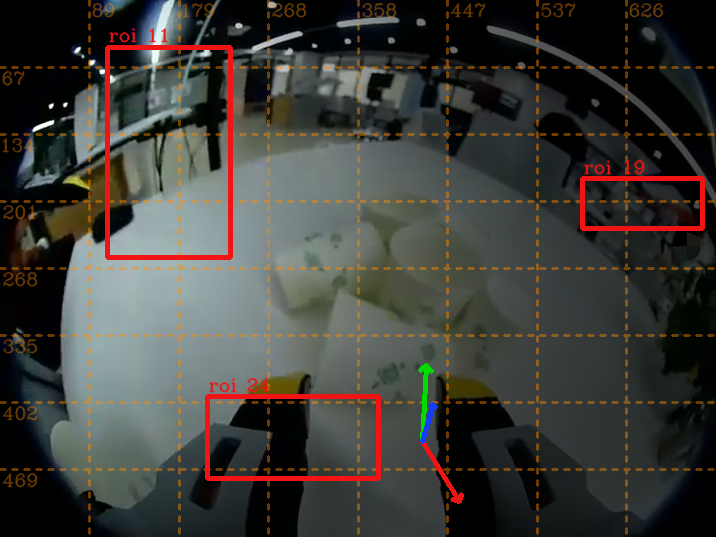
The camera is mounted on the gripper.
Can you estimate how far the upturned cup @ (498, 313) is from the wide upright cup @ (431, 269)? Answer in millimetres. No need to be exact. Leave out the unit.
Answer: 54
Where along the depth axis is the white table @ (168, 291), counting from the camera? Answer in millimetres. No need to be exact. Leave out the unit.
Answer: 180
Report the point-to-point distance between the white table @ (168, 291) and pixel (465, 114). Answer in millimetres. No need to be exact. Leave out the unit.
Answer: 5237
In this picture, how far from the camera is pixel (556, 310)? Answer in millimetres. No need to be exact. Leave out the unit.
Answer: 274
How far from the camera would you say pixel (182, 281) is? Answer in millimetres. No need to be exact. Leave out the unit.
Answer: 194
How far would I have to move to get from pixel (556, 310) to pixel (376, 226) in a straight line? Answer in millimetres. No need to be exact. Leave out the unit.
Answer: 304
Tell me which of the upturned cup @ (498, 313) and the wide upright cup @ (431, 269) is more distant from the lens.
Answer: wide upright cup
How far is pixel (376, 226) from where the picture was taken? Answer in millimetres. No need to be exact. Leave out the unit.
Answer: 193
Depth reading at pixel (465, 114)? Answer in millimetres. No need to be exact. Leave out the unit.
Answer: 3727
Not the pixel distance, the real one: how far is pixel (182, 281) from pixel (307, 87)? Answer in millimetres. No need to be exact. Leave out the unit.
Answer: 5580
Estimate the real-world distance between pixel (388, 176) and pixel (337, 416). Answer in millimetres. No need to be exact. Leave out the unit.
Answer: 486
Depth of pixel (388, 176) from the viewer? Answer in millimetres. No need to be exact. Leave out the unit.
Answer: 505
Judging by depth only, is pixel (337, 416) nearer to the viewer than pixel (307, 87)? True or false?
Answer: True.
